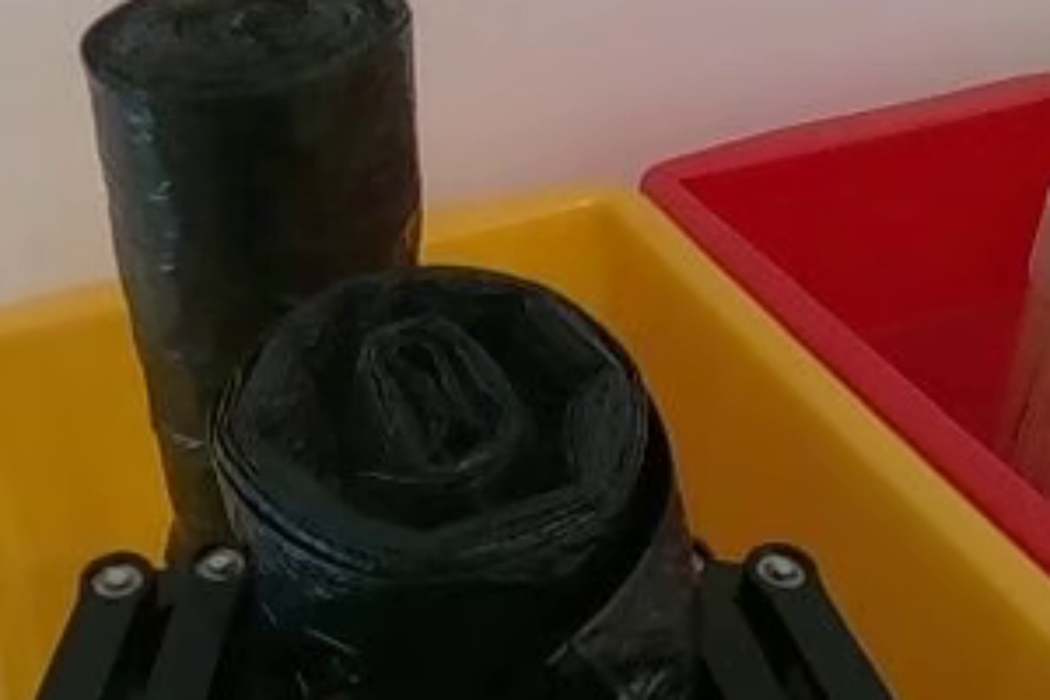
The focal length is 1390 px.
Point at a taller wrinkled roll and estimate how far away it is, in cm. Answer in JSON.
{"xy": [253, 96], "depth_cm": 18.5}
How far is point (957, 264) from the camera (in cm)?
40.2
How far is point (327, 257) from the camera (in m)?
0.199
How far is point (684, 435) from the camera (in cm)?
33.3
